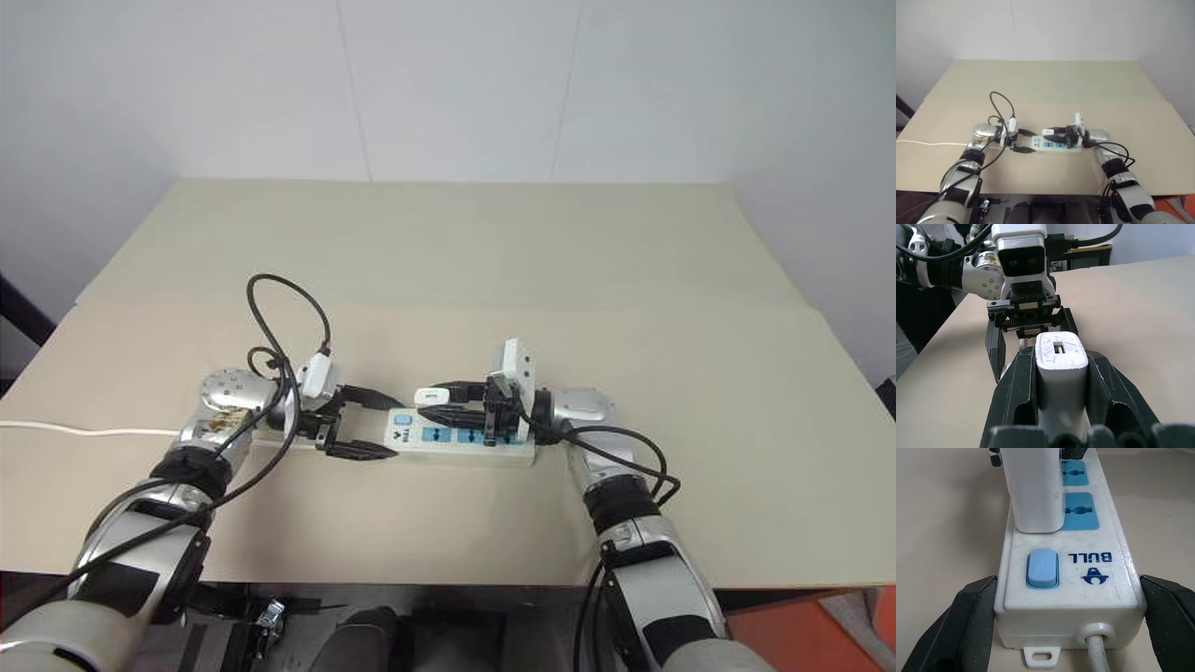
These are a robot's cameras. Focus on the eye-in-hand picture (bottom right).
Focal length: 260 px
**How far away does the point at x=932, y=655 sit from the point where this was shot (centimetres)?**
6.1

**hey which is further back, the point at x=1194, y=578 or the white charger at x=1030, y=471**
point at x=1194, y=578

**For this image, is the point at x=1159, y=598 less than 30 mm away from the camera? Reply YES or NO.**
NO

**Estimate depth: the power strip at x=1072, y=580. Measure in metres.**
0.101

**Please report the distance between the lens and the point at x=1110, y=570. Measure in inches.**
4.1

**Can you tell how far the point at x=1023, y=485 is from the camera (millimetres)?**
103

